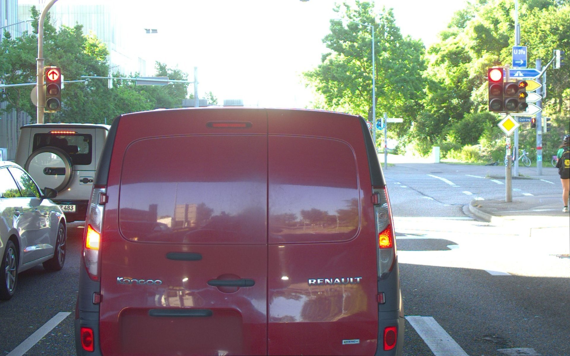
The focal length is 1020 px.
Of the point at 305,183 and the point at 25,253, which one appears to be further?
the point at 25,253

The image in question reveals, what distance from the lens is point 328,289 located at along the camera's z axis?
5102mm

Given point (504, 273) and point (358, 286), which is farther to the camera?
point (504, 273)

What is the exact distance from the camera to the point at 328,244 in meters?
5.11

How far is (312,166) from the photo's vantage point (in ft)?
16.9

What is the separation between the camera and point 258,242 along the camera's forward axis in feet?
16.6

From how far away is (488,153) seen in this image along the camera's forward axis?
69.6 meters

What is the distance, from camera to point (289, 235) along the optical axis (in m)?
5.04

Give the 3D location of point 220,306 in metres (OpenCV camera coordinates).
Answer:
(-0.31, 0.65, 5.05)

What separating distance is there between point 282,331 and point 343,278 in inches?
15.7

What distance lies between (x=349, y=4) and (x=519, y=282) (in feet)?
215

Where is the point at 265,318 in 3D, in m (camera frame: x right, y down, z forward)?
(-0.09, 0.71, 5.06)

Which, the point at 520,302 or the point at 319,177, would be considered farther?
the point at 520,302

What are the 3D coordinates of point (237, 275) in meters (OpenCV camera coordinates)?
(-0.23, 0.50, 5.08)

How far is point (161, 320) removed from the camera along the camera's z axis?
16.7 feet

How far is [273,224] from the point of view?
16.6ft

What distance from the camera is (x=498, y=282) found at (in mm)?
12042

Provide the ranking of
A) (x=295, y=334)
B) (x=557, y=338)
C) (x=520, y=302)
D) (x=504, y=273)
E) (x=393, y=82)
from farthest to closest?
(x=393, y=82), (x=504, y=273), (x=520, y=302), (x=557, y=338), (x=295, y=334)

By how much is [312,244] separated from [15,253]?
5.81m

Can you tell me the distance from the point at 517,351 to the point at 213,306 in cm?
375

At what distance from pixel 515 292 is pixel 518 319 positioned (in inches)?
71.5

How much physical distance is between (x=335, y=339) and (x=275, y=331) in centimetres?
31

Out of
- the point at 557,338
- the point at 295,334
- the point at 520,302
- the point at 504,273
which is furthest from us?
the point at 504,273
